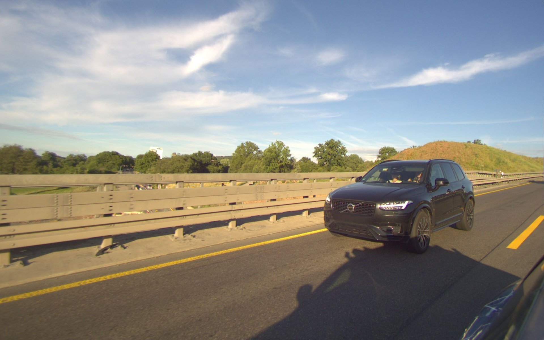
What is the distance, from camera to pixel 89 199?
71.5m

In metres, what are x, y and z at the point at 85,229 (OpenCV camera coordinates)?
(-29.10, 9.64, 44.79)

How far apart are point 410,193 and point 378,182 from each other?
1.35m

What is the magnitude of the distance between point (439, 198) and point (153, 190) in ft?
18.3

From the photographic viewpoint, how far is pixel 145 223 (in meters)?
38.5

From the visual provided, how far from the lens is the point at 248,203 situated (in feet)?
22.1

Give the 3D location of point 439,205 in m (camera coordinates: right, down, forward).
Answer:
(3.39, 0.74, 5.57)

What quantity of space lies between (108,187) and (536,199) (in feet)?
59.7

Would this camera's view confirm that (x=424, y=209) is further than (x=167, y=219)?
No

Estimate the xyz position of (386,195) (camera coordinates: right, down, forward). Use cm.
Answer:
(217, 50, 517)

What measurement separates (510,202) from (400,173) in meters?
9.15

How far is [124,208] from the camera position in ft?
16.3

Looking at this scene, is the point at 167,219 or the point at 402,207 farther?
the point at 167,219

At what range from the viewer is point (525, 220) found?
328 inches

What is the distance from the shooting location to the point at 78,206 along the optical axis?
5834cm

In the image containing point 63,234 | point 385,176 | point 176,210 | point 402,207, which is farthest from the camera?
point 63,234

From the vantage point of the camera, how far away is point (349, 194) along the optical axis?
571 cm

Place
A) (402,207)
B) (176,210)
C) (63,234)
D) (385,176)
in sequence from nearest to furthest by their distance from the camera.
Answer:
(402,207) < (176,210) < (385,176) < (63,234)

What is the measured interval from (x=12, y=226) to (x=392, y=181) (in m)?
6.92

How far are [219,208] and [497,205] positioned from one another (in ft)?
38.5

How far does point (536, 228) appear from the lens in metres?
7.12

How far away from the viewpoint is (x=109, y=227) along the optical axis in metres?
45.8

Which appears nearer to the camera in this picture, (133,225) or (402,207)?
(402,207)
